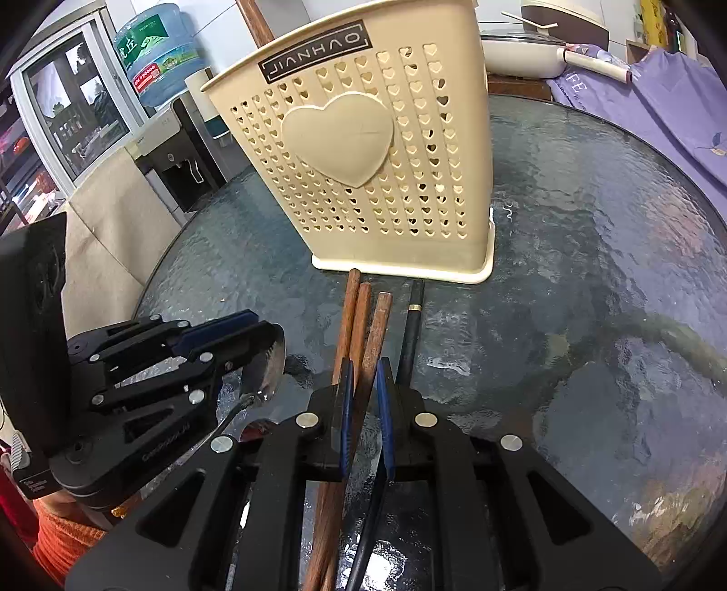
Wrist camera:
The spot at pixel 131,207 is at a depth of 74.0 cm.
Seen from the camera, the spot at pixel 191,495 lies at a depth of 4.6 cm.
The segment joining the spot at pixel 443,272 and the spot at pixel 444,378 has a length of 6.6 cm.
